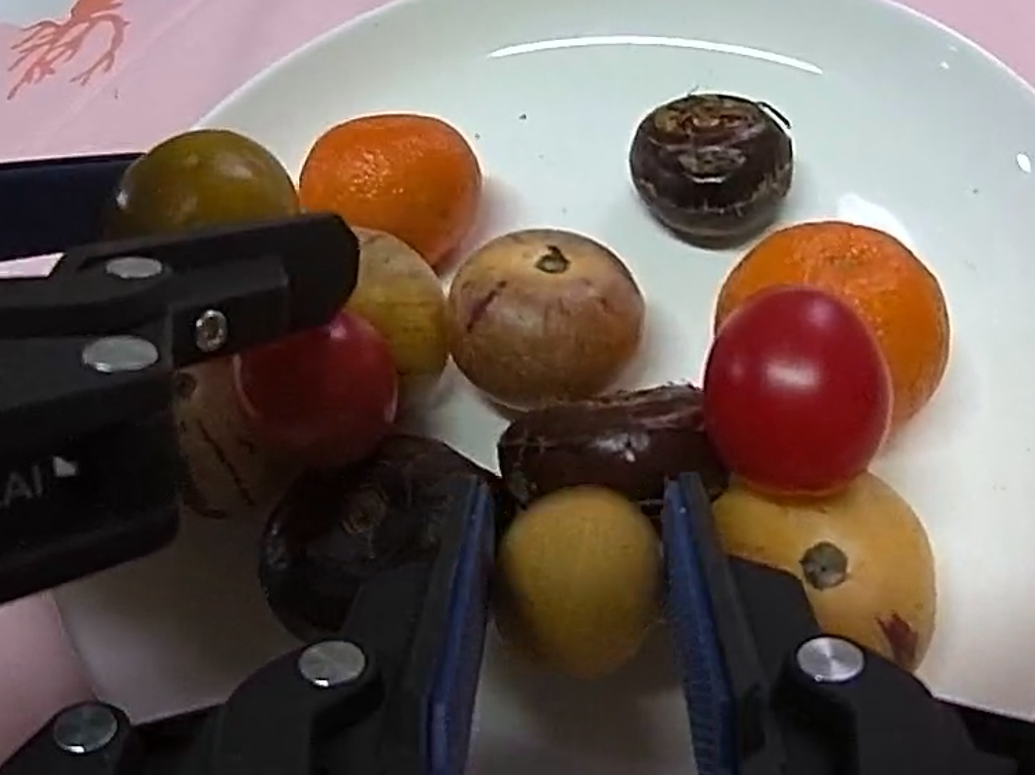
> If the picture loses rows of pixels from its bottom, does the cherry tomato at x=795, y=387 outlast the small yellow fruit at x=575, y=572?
Yes.
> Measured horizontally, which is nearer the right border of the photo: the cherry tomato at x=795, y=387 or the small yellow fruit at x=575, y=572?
The cherry tomato.
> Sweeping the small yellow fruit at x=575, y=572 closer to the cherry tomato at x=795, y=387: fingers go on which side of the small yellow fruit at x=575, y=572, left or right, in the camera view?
Left.
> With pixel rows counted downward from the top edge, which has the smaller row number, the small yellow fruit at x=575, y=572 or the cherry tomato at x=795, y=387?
The cherry tomato.
